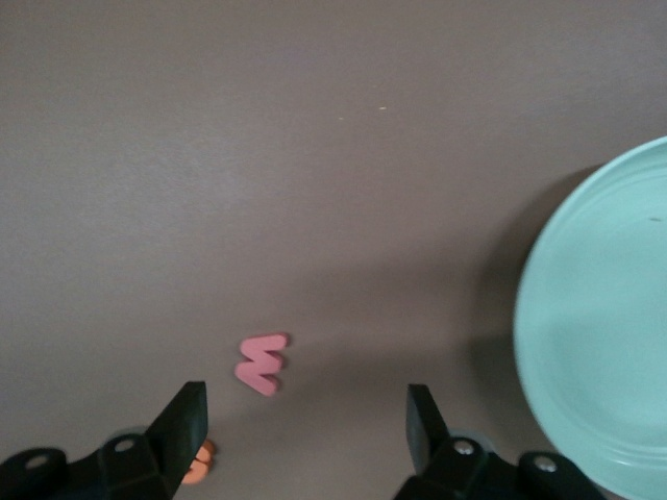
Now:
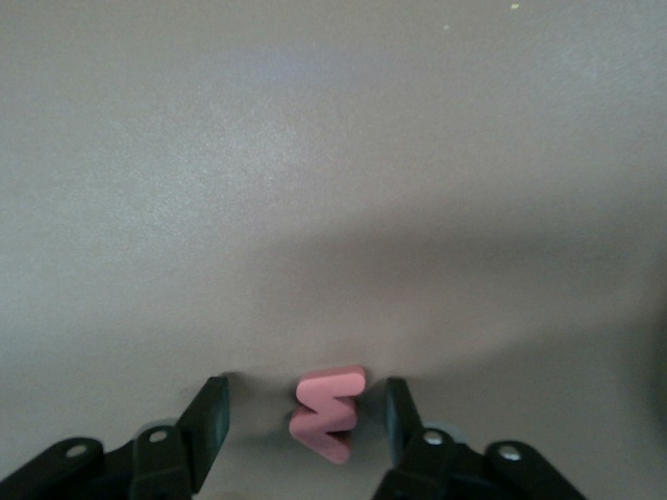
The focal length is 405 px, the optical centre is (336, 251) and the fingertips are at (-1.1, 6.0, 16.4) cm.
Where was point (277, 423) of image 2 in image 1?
[227, 369]
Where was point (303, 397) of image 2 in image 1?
[244, 351]
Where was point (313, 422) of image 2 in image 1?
[250, 367]
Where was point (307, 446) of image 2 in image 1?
[247, 383]
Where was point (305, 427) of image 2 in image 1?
[246, 371]
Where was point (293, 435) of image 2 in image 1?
[237, 377]
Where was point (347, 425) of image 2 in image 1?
[273, 370]
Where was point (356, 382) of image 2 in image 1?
[280, 341]
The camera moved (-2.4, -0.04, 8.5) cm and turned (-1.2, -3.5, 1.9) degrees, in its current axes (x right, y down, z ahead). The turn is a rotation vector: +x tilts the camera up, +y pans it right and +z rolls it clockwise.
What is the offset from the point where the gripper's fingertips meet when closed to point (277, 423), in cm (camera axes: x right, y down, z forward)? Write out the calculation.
Same point in image 1: (227, 369)
Lens distortion: small
With the camera's turn undone = (227, 369) rotated by (1.2, 3.5, -1.9) degrees = (257, 361)
Disparity in y = 361 - 423 = -62 px
Pixels from centre = 361 - 251 = 110 px
Depth = (focal length * move down - pixels from centre * move ahead) / disparity = (405 * (-0.04) - 110 * 8.5) / (-62) = (-16.2 - 935) / (-62) = -951.2 / (-62) = 15.3 cm
Right of the camera = (x - centre x) * depth / focal length = (277 - 336) * 15.3 / 405 = -2.2 cm
Down from the camera = (y - centre y) * depth / focal length = (423 - 251) * 15.3 / 405 = 6.5 cm
From the fingertips = (right, down, depth) - fingertips = (-2.2, 6.5, 15.3) - (-1.1, 6.0, 16.4) = (-1.1, 0.5, -1.1) cm
Between the fingers? yes
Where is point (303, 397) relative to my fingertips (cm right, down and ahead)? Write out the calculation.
Same point in image 1: (244, 351)
Lens distortion: small
With the camera's turn undone = (244, 351) rotated by (1.2, 3.5, -1.9) degrees = (273, 343)
Disparity in y = 343 - 397 = -54 px
Pixels from centre = 343 - 251 = 92 px
Depth = (focal length * move down - pixels from centre * move ahead) / disparity = (405 * (-0.04) - 92 * 8.5) / (-54) = (-16.2 - 782) / (-54) = -798.2 / (-54) = 14.8 cm
Right of the camera = (x - centre x) * depth / focal length = (303 - 336) * 14.8 / 405 = -1.2 cm
Down from the camera = (y - centre y) * depth / focal length = (397 - 251) * 14.8 / 405 = 5.3 cm
From the fingertips = (right, down, depth) - fingertips = (-1.2, 5.3, 14.8) - (-1.1, 6.0, 16.4) = (-0.1, -0.7, -1.6) cm
Between the fingers? yes
